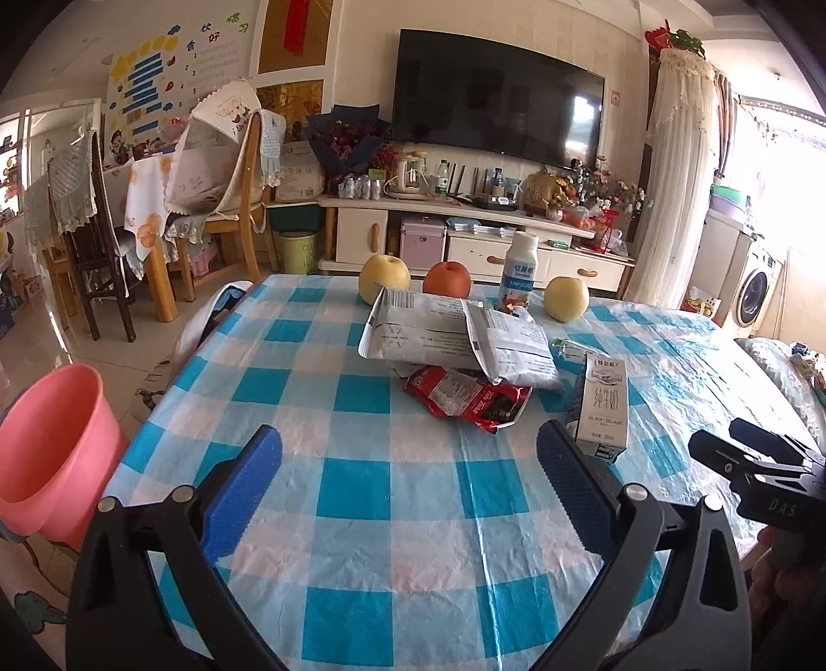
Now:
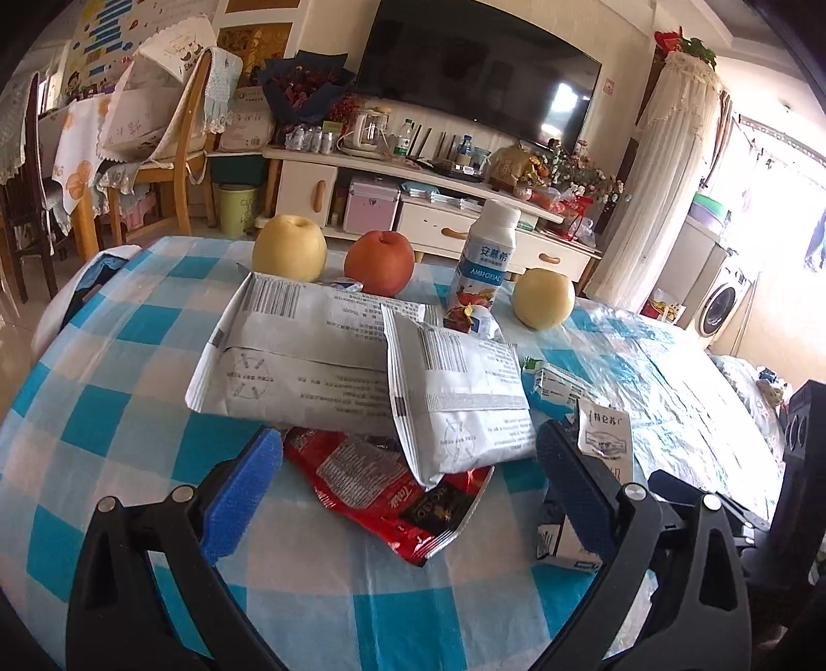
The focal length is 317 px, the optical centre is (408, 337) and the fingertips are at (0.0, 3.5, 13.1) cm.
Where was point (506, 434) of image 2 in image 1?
[537, 367]
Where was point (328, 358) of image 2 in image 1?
[434, 328]
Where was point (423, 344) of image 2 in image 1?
[484, 316]
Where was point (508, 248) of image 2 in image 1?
[533, 263]
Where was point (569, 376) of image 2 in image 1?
[586, 346]
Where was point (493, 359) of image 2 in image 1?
[526, 328]
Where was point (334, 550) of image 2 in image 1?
[442, 439]
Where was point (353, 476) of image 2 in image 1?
[451, 396]
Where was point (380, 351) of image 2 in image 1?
[461, 323]
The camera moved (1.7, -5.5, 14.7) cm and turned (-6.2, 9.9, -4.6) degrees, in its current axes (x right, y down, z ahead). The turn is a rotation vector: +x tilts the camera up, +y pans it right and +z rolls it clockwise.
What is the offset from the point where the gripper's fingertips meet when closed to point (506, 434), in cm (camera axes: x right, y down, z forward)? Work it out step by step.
Same point in image 1: (537, 367)
Lens distortion: small
With the camera's turn undone = (537, 367) rotated by (6.2, -9.9, 4.6) degrees = (475, 339)
Shift in y = 339 - 434 = -95 px
Pixels from centre = 339 - 337 = 2 px
Depth = (focal length × move down - pixels from centre × move ahead) / shift = (317 × (-5.5) - 2 × 14.7) / (-95) = (-1743.5 - 29.4) / (-95) = -1772.9 / (-95) = 18.7 cm
Right of the camera ≈ 6.2 cm
Down from the camera ≈ 6.1 cm
From the fingertips = (right, down, depth) - fingertips = (6.2, 6.1, 18.7) - (0.0, 3.5, 13.1) = (6.2, 2.6, 5.6) cm
Between the fingers? no
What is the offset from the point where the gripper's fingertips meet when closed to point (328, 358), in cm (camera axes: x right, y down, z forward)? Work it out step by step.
Same point in image 1: (434, 328)
Lens distortion: small
With the camera's turn undone = (434, 328) rotated by (6.2, -9.9, 4.6) degrees = (381, 293)
Shift in y = 293 - 358 = -65 px
Pixels from centre = 293 - 337 = -44 px
Depth = (focal length × move down - pixels from centre × move ahead) / shift = (317 × (-5.5) - (-44) × 14.7) / (-65) = (-1743.5 - (-646.8)) / (-65) = -1096.7 / (-65) = 16.9 cm
Right of the camera = (x - centre x) × depth / focal length = (328 - 408) × 16.9 / 317 = -4.3 cm
Down from the camera = (y - centre y) × depth / focal length = (358 - 337) × 16.9 / 317 = 1.1 cm
From the fingertips = (right, down, depth) - fingertips = (-4.3, 1.1, 16.9) - (0.0, 3.5, 13.1) = (-4.3, -2.4, 3.8) cm
Between the fingers? no
